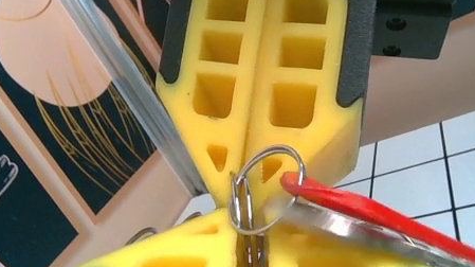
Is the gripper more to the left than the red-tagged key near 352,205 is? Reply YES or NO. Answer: YES
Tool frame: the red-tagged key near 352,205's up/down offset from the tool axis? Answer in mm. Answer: 23 mm up
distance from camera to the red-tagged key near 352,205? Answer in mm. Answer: 68 mm
